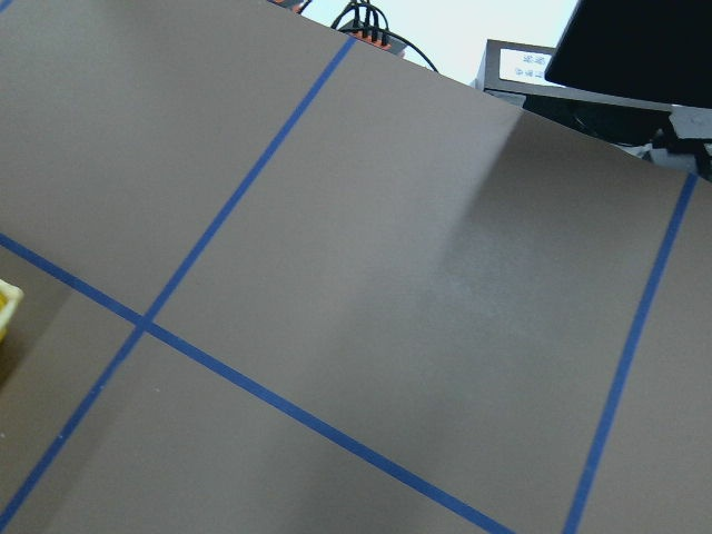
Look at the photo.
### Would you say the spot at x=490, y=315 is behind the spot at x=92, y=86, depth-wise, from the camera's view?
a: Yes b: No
b

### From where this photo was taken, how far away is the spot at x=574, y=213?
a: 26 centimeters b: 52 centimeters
b

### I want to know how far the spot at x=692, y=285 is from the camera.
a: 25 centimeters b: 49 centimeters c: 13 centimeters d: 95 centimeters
b

